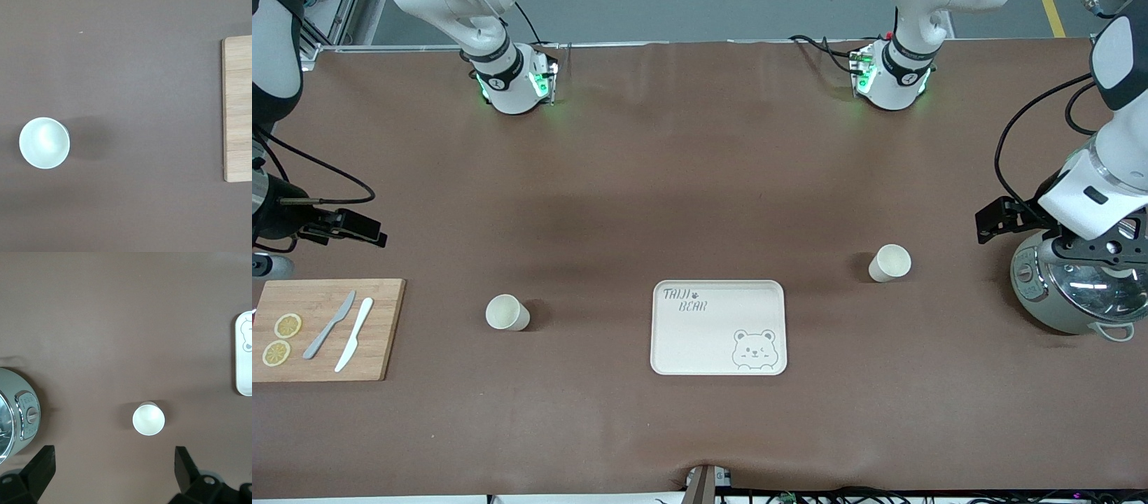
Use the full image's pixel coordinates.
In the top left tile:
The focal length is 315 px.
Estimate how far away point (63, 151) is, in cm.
51.0
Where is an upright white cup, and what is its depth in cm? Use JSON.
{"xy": [44, 143], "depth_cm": 52.3}
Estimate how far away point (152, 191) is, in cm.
55.9
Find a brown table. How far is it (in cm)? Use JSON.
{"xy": [100, 235], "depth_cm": 57.8}
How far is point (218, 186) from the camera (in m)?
0.554
